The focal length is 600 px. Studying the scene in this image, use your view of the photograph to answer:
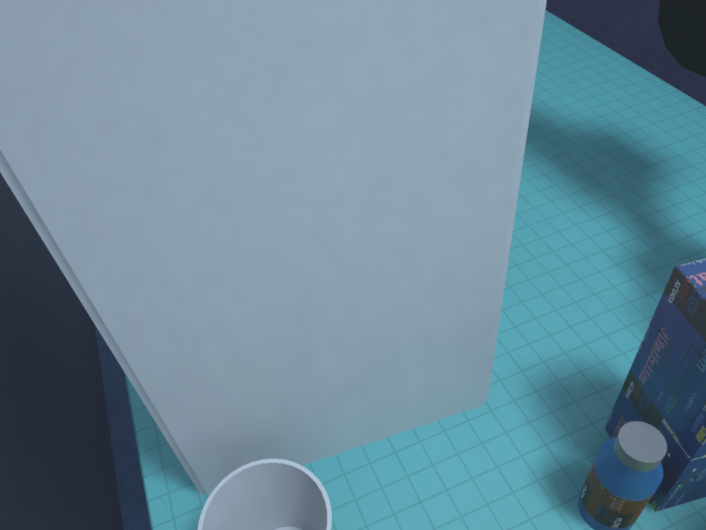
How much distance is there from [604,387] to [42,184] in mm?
490

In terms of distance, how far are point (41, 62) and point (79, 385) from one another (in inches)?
54.33

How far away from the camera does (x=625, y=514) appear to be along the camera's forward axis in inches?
17.12

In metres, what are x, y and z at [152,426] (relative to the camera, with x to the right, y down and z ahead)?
(-0.188, 0.152, 0.565)

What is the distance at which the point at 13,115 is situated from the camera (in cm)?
25.1

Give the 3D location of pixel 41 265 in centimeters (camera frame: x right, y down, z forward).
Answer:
(-77.5, 0.0, 149.5)

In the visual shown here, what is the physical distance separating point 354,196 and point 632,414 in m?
0.301

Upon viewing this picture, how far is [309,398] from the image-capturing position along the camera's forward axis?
0.459m

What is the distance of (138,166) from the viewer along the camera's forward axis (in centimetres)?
28.4

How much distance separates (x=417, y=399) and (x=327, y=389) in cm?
9.2

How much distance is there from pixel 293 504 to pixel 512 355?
0.838 ft

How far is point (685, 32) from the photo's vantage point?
21.31 inches

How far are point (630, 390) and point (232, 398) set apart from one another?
30.4 centimetres

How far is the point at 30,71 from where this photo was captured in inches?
9.51

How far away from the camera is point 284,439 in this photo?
0.487 meters

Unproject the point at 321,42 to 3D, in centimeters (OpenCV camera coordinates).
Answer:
(-1.4, -10.0, 27.1)

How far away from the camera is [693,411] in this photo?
1.298ft

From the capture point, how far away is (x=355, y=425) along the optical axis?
1.664 feet
